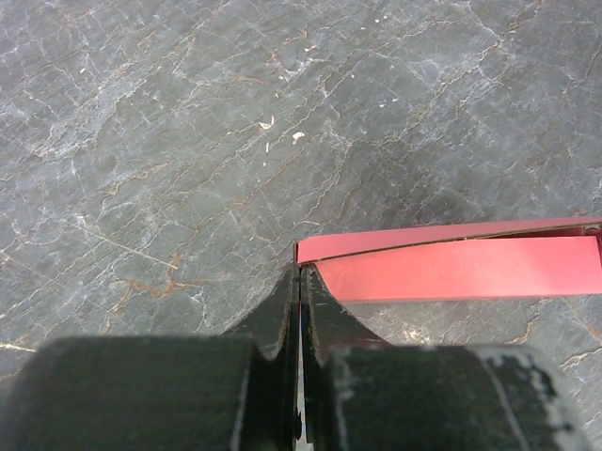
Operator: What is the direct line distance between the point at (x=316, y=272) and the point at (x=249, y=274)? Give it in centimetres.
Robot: 10.7cm
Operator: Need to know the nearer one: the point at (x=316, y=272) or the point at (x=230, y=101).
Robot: The point at (x=316, y=272)
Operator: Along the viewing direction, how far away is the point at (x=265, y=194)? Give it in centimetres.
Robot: 25.0cm
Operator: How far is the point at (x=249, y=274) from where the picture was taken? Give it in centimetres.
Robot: 23.5cm
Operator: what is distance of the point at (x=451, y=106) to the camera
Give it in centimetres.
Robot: 26.1cm
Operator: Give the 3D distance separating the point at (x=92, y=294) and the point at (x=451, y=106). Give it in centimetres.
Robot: 27.5cm
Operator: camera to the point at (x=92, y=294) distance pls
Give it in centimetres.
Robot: 23.6cm
